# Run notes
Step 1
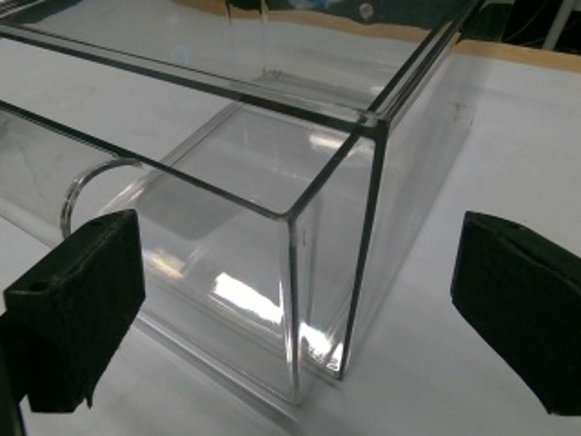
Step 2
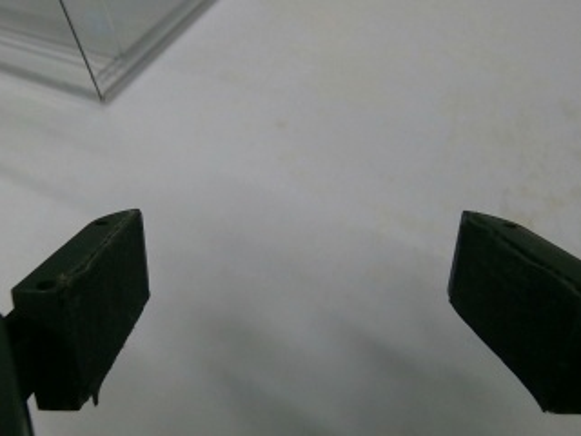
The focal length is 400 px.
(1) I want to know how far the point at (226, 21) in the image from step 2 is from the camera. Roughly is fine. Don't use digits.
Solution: twenty-three centimetres
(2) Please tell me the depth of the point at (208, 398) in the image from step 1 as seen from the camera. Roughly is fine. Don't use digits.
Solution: fifteen centimetres
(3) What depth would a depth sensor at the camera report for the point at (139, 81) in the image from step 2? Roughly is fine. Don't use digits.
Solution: twenty centimetres
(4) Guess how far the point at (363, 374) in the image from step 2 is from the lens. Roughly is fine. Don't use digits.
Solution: twelve centimetres
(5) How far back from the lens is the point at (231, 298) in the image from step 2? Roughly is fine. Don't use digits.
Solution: thirteen centimetres
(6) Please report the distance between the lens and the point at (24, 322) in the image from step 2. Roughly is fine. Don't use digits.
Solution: six centimetres
